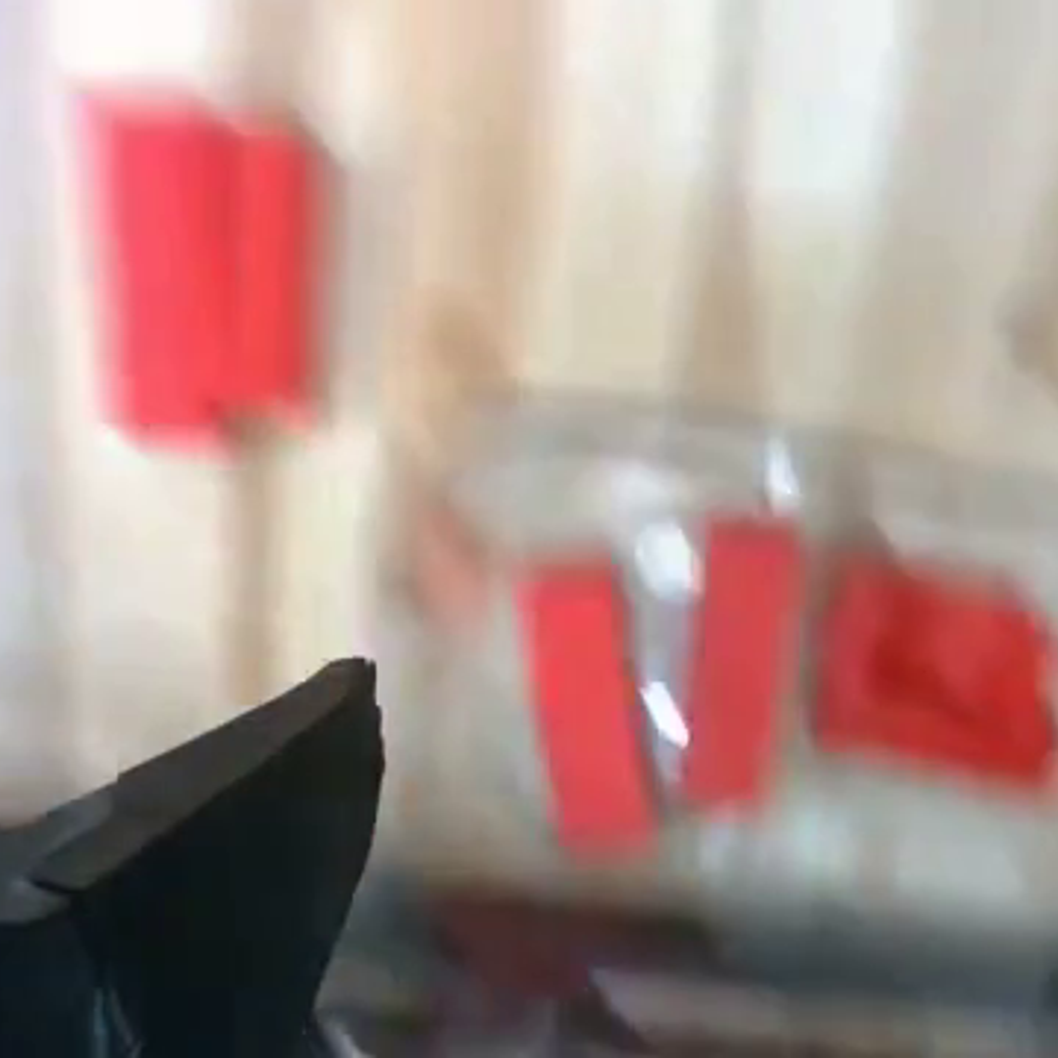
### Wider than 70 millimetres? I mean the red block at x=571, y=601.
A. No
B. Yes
A. No

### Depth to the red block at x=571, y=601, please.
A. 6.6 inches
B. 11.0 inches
B. 11.0 inches

